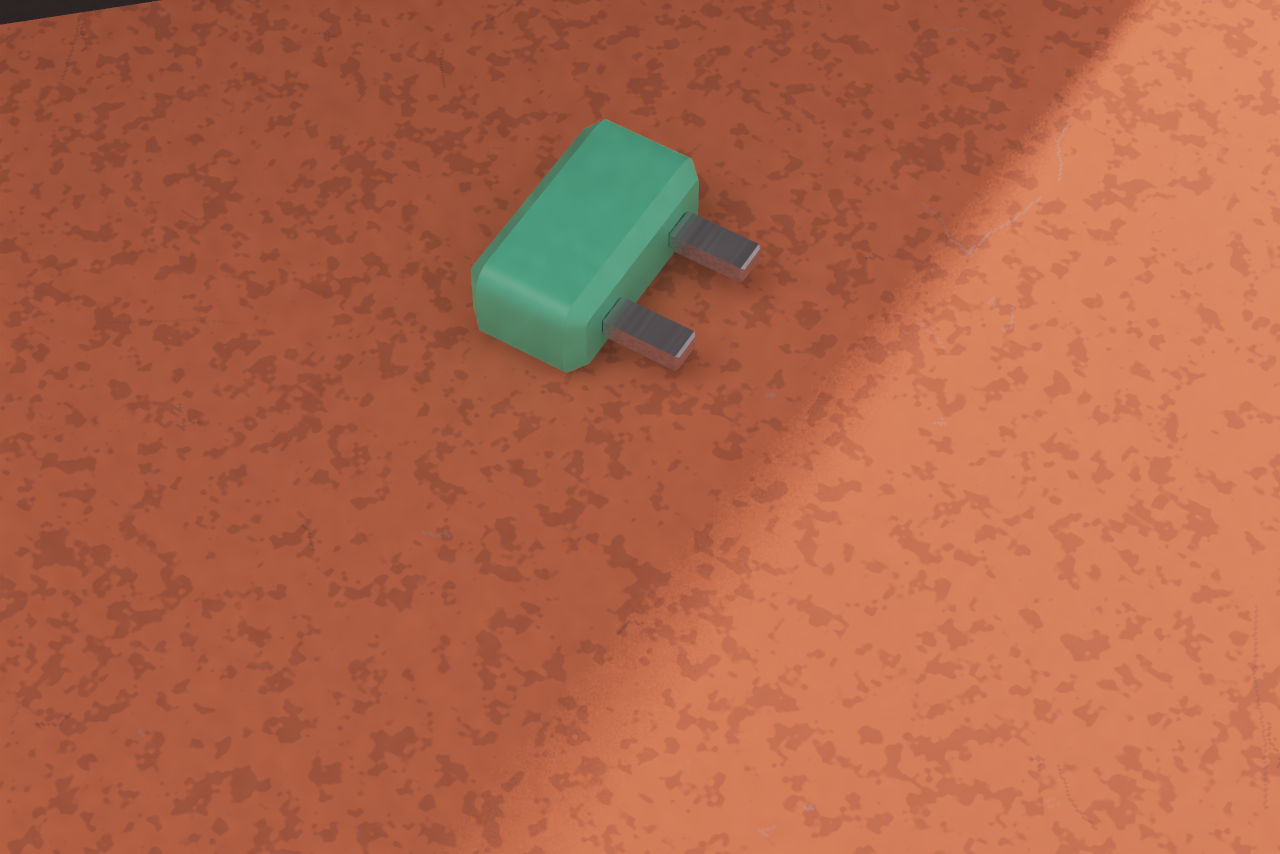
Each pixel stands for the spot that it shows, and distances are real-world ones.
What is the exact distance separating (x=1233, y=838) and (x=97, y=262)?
0.717 feet

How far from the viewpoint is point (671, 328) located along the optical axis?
48.8 cm

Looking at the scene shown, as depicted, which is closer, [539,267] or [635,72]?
[539,267]

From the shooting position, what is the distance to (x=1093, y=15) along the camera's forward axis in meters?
0.544

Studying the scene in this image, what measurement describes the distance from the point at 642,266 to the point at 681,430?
3.0 cm

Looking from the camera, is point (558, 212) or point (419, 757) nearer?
point (419, 757)

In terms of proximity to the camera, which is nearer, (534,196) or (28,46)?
(534,196)

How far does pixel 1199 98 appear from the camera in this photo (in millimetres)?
532

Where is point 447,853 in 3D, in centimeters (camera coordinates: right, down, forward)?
(-3.0, 6.5, 44.4)

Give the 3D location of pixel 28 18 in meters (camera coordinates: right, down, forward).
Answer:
(-0.115, -0.077, 0.543)

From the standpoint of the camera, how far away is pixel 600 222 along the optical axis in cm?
49.2

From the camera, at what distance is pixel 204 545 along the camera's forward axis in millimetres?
476

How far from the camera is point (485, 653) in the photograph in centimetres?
46.4

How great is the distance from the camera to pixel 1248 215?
0.516 meters

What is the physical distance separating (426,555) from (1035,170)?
0.442ft

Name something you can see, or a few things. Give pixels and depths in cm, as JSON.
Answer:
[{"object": "charger", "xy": [600, 253], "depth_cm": 48.8}]

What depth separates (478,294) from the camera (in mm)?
489

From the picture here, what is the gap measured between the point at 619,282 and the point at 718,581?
0.181ft
